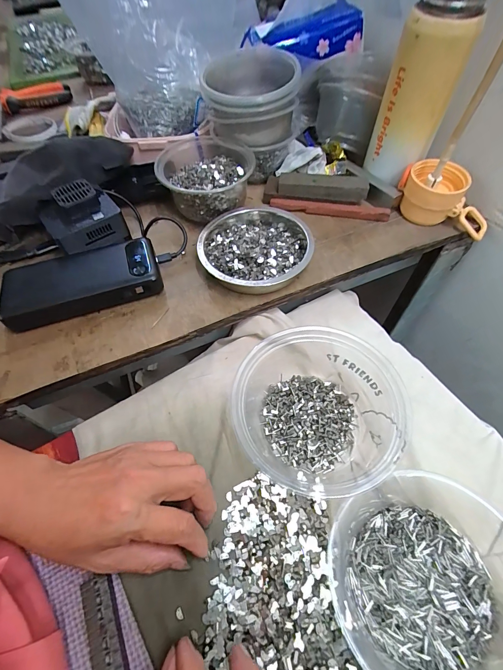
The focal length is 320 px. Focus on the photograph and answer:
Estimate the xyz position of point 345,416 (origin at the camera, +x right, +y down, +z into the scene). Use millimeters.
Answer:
(86, 75, 295)

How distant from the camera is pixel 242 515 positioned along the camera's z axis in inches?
9.83

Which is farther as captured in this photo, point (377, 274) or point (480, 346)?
point (480, 346)

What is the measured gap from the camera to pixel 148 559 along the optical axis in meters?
0.21

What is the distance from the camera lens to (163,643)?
0.21 m

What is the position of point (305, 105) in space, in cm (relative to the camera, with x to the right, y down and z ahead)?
(7.7, -32.8, 45.8)

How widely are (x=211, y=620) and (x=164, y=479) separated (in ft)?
0.33

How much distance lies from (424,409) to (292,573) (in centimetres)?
18.2

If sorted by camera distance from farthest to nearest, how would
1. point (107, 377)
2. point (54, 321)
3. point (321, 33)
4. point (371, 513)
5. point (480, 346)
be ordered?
1. point (480, 346)
2. point (321, 33)
3. point (107, 377)
4. point (54, 321)
5. point (371, 513)

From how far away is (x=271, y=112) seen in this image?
367mm

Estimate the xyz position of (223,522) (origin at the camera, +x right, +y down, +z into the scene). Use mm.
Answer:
(-21, 145, 248)

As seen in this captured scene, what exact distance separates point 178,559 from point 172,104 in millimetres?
509

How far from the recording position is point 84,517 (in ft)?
0.64

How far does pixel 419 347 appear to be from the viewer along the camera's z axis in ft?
1.88

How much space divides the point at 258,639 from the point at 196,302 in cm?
27.3

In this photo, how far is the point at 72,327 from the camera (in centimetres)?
32.6

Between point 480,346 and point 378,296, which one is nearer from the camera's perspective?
point 480,346

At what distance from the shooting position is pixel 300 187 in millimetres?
402

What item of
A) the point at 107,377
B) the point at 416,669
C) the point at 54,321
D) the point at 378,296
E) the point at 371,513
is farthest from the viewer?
the point at 378,296

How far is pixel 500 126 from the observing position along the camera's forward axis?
0.35 metres

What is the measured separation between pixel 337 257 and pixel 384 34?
0.913 ft

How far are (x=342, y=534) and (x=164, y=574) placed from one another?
0.434 ft

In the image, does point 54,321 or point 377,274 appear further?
point 377,274
